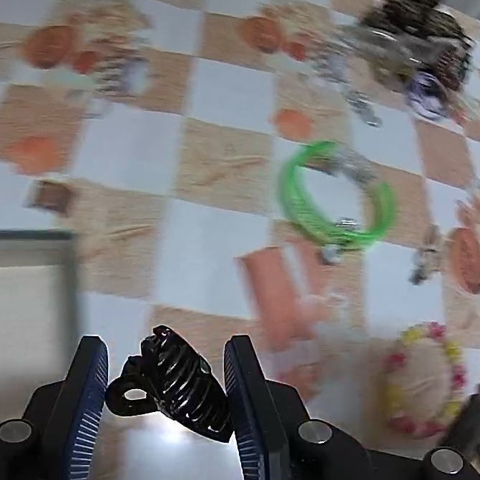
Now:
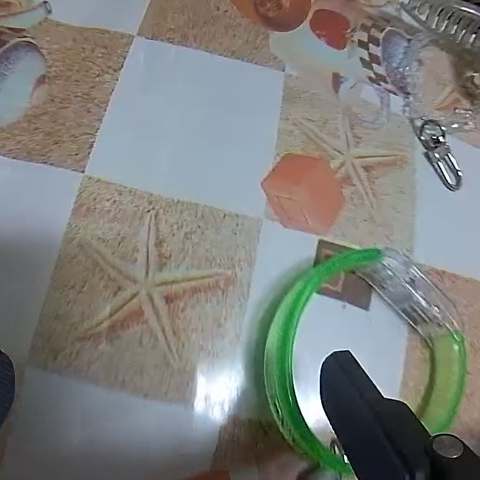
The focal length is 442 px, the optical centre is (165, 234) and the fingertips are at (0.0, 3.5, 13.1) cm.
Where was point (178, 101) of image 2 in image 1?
[223, 86]
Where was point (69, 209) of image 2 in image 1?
[179, 130]
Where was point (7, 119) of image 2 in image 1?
[137, 92]
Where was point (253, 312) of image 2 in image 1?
[278, 174]
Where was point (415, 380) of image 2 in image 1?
[367, 211]
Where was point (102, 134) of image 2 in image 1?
[189, 100]
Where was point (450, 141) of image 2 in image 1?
[370, 104]
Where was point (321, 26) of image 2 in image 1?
[290, 50]
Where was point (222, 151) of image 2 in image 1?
[248, 107]
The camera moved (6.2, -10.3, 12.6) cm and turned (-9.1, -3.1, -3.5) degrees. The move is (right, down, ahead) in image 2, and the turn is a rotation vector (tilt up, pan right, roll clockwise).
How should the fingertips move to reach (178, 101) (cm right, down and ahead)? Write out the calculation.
Match in image 1: (223, 86)
Lens distortion: too large to triangulate
Estimated depth ≈ 16.1 cm
Right of the camera ≈ 0.5 cm
Down from the camera ≈ -5.0 cm
From the fingertips = (right, down, depth) - fingertips = (0.5, -5.0, 16.1) - (0.0, 3.5, 13.1) = (0.5, -8.5, 3.0) cm
Would the fingertips close on that exact spot? no
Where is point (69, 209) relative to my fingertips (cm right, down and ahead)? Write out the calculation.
Match in image 1: (179, 130)
Lens distortion: small
Without the rotation = (179, 130) rotated by (9.1, 3.1, 3.5) degrees = (213, 54)
Disparity in y = 54 - 209 = -155 px
Pixels from centre = 54 - 234 = -180 px
Depth = (focal length × move down - pixels from centre × move ahead) / disparity = (442 × (-10.3) - (-180) × 12.6) / (-155) = (-4552.6 - (-2268)) / (-155) = -2284.6 / (-155) = 14.7 cm
Right of the camera = (x - centre x) × depth / focal length = (69 - 165) × 14.7 / 442 = -3.2 cm
Down from the camera = (y - centre y) × depth / focal length = (209 - 234) × 14.7 / 442 = -0.8 cm
From the fingertips = (right, down, depth) - fingertips = (-3.2, -0.8, 14.7) - (0.0, 3.5, 13.1) = (-3.2, -4.3, 1.6) cm
Would the fingertips close on that exact spot? no
